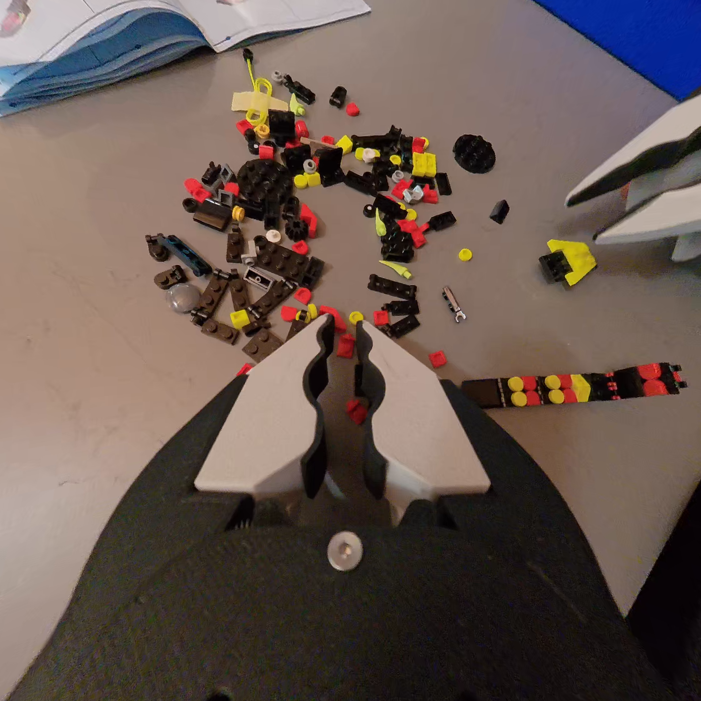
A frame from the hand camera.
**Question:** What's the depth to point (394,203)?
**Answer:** 18.2 cm.

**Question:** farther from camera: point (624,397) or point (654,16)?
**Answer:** Point (654,16).

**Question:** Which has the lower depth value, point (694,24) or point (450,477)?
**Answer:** Point (450,477).

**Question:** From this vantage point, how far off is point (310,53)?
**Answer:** 21.2 cm.

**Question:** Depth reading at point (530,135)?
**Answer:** 23.3 cm.

